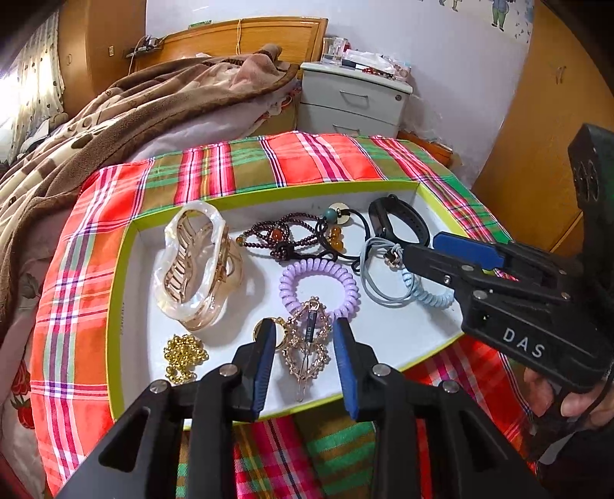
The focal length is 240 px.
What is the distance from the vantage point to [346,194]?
0.206m

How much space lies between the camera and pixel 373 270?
181 mm

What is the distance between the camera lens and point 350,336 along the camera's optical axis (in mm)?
103

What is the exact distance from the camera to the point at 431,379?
0.436 ft

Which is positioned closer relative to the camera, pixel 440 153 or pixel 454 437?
pixel 454 437

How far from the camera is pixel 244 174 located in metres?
0.233

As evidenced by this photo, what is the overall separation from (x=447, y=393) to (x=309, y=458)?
90mm

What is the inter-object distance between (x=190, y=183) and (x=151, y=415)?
23.9 centimetres

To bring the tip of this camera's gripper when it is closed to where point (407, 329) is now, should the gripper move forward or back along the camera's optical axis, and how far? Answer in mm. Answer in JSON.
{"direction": "forward", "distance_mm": 21}

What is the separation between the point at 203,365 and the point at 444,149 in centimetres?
124.7

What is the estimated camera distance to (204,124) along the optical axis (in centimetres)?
43.3

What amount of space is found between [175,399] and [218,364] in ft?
0.205

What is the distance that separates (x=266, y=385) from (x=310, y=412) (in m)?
0.053

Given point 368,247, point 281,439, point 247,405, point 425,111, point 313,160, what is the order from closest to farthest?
point 247,405
point 281,439
point 368,247
point 313,160
point 425,111

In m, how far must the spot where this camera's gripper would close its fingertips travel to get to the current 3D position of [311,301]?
0.018

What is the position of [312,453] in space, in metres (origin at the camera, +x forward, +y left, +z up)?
(0.103, -0.005, -0.108)

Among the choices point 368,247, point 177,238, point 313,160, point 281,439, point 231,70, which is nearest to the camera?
point 281,439

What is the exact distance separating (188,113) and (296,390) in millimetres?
551

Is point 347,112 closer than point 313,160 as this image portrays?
No

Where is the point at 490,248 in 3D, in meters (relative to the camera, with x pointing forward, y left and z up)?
(0.125, -0.129, 0.011)

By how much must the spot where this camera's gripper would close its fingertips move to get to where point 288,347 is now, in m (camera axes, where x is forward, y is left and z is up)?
(0.005, 0.009, -0.015)

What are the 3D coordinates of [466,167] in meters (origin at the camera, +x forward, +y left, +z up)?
(1.063, -0.959, 0.567)

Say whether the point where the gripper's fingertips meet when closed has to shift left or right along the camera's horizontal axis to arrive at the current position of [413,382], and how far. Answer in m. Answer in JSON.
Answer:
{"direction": "right", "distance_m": 0.041}

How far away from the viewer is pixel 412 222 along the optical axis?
21.3 centimetres

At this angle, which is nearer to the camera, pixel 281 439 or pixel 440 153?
pixel 281 439

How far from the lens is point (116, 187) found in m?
0.215

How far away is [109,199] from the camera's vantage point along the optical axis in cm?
20.1
